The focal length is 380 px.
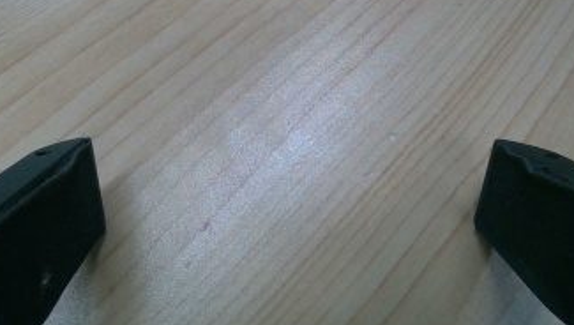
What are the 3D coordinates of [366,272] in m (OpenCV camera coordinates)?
(0.019, 0.027, 0.094)

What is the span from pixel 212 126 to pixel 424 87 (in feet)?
0.207

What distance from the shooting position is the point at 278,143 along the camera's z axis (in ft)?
0.346

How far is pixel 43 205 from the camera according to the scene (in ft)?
0.209

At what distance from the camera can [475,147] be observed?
0.357 feet

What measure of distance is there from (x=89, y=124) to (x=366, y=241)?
8.1cm

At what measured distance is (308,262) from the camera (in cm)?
9.4

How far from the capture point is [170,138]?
0.340 feet

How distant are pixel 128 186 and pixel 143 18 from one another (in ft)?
0.183

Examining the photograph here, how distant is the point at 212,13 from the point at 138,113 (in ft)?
0.135

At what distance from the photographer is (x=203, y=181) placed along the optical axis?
0.328 feet

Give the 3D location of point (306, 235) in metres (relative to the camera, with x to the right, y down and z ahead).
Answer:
(0.005, 0.018, 0.097)

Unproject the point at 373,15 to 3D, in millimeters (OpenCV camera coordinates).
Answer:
(28, -47, 124)

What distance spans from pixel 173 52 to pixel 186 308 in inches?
2.88

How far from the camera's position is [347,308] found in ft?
0.298

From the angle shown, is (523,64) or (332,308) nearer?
(332,308)

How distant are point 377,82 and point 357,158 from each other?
26 mm

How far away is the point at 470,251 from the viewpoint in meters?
0.098

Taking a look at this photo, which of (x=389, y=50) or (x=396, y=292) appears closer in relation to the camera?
(x=396, y=292)

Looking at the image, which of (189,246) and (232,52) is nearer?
(189,246)

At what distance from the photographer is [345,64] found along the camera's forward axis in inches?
4.58
